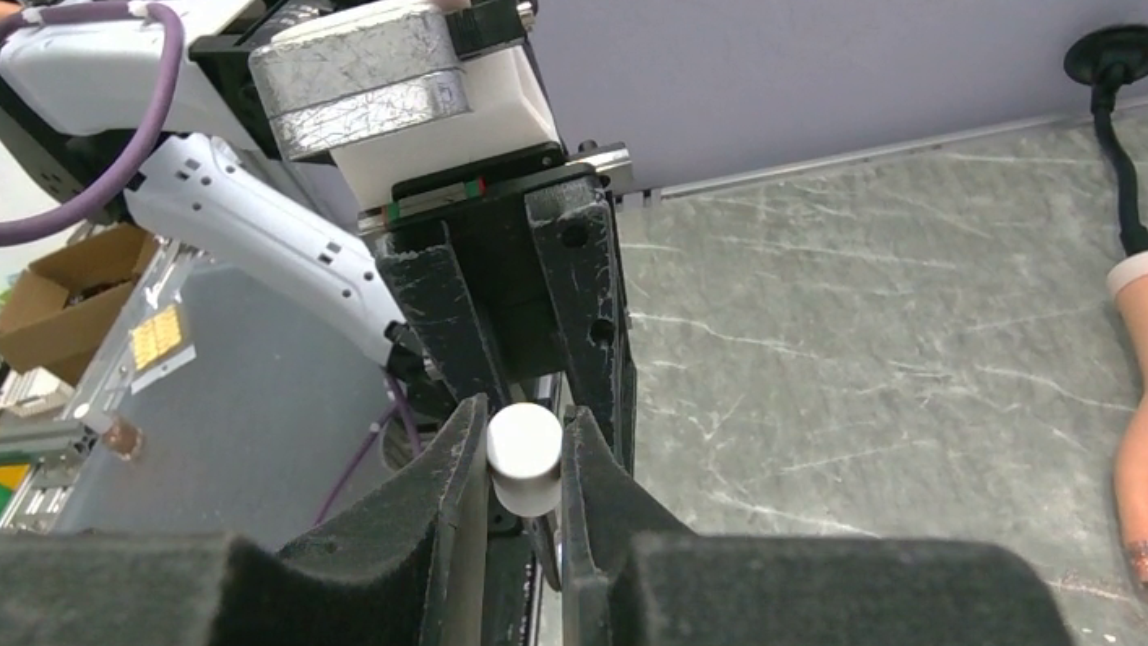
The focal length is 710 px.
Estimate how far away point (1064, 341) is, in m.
0.476
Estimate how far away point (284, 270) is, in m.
0.456
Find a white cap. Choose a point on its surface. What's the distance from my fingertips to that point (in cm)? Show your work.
Where the fingertips would meet: at (529, 418), depth ≈ 14.9 cm
White cap: at (523, 448), depth ≈ 13.5 cm
Forward = object depth - fingertip depth = 13.5 - 14.9 = -1.4 cm
Right of the fingertips ≈ -0.1 cm
Down from the fingertips ≈ 0.4 cm
Straight-line distance = √(forward² + right² + down²) = √((-1.4)² + (-0.1)² + 0.4²) = 1.5 cm
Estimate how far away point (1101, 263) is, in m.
0.501
